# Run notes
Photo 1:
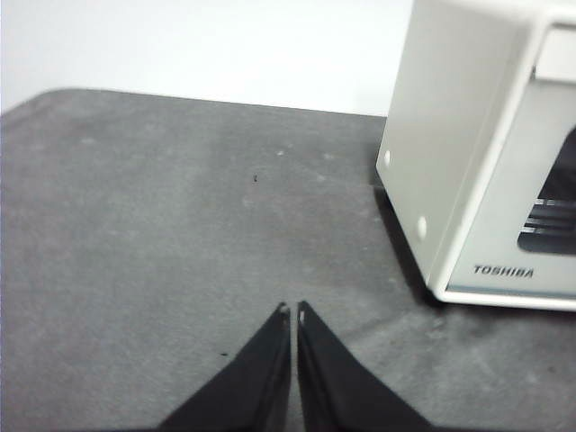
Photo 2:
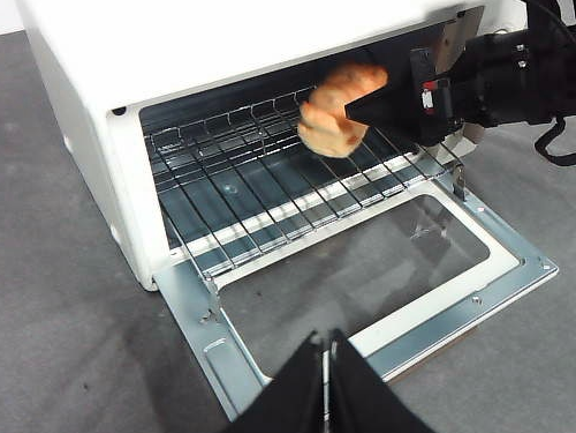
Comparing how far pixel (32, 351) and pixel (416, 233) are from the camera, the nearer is pixel (32, 351).
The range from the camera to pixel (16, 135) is 569 mm.
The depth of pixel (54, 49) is 320 mm.
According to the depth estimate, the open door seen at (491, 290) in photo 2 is 406 mm from the camera.
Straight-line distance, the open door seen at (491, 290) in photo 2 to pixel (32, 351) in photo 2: 354 mm.
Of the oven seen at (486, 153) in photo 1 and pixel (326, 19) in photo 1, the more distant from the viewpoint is pixel (326, 19) in photo 1.
